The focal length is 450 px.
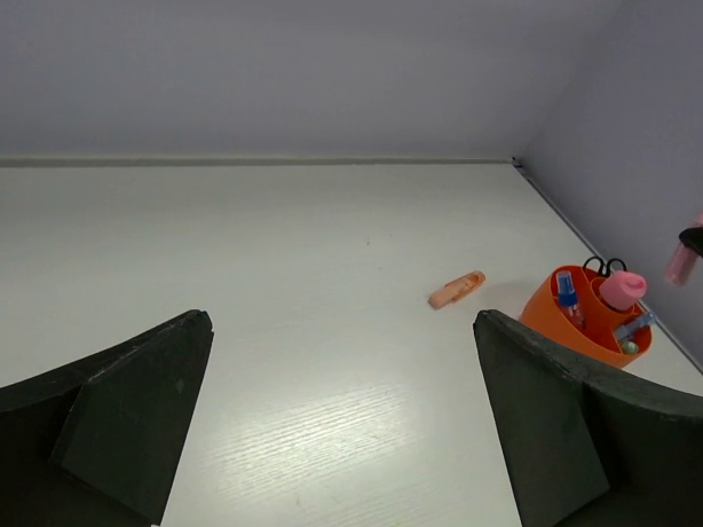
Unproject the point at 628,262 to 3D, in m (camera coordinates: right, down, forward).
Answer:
(0.531, -0.001, 0.845)

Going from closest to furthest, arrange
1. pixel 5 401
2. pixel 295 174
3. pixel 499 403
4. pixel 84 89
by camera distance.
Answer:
1. pixel 5 401
2. pixel 499 403
3. pixel 84 89
4. pixel 295 174

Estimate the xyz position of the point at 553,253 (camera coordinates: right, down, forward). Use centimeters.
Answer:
(36.5, -1.7, 79.9)

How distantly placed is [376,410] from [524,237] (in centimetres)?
47.4

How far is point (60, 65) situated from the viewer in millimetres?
554

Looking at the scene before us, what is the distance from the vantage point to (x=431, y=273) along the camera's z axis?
0.670 metres

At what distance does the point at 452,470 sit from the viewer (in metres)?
0.471

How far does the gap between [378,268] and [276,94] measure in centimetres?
31.3

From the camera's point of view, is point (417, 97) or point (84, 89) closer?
point (84, 89)

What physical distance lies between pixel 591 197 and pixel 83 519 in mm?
997

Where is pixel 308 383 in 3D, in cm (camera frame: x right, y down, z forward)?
(-4.7, 13.2, 49.3)

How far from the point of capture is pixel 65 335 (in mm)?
451

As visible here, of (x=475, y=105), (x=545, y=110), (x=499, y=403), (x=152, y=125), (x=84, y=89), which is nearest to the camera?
(x=499, y=403)

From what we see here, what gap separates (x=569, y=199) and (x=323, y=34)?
62.1cm

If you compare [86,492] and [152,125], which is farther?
[152,125]

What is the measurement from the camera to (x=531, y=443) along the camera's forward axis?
0.104 metres

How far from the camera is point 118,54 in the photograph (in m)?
0.568

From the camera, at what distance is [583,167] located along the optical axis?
2.990ft

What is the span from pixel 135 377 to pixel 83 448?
0.021 metres

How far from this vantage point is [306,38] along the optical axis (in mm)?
644

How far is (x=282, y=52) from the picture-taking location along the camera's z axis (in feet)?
2.119

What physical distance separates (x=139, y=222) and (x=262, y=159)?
240 mm
